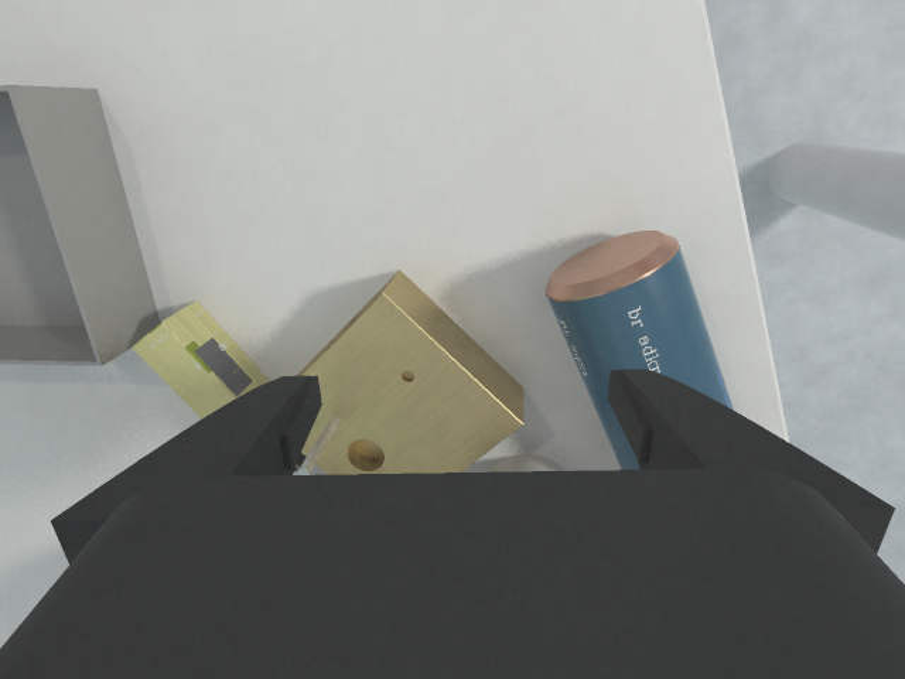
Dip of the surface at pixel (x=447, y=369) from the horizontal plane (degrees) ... 0 deg
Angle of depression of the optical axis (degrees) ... 66 deg
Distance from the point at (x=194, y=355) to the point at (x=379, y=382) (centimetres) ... 8.9 centimetres
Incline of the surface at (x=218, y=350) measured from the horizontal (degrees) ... 90 deg
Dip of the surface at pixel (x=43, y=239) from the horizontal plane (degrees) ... 0 deg
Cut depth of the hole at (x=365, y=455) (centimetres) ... 1.0 centimetres
